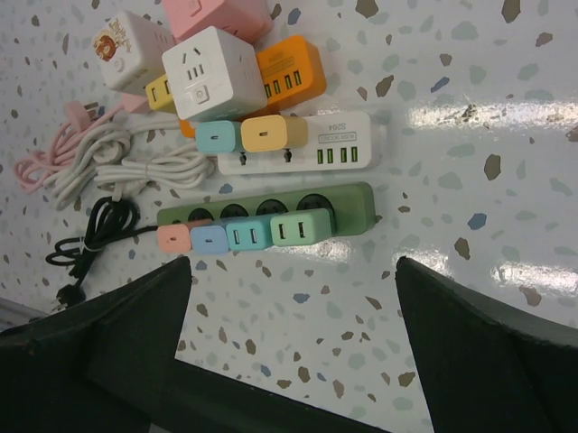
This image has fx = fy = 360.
Question: Please find the distance between the pale green block-shaped plug and the gripper's fingertips.
Answer: The separation between the fingertips and the pale green block-shaped plug measures 13.1 cm.

Question: Does the ray from the fingers go within 5 cm of the green power strip? True or false?
Answer: false

Question: What direction, left or right, puts the gripper in line with the small pink rounded plastic block @ column 246, row 18?
Answer: Relative to my fingers, the small pink rounded plastic block @ column 246, row 18 is on my left.

Question: Robot, how far forward along the tool axis is the green power strip from your fingertips?
Answer: Along the tool axis, the green power strip sits beyond the tool tip by 13.0 cm.

Question: Forward gap along the gripper's axis between gripper tips and the small pink rounded plastic block @ column 246, row 18?
Answer: The remaining forward travel before the fingers are even with the small pink rounded plastic block @ column 246, row 18 is 25.0 cm.

